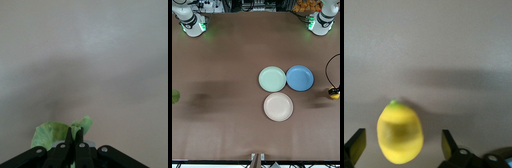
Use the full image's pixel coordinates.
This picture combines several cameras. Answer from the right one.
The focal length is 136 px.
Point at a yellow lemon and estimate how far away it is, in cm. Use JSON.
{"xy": [400, 138], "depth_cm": 17.4}
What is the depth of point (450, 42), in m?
0.212
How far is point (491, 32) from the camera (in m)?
0.206
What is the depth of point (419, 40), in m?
0.215
